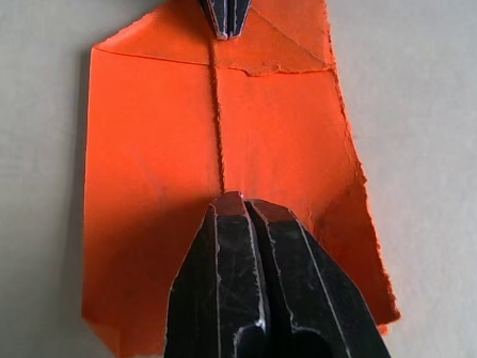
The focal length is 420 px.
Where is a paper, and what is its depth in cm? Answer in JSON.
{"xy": [200, 117], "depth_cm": 11.7}
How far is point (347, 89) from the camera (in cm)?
12.6
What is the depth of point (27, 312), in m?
0.092
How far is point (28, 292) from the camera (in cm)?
9.4
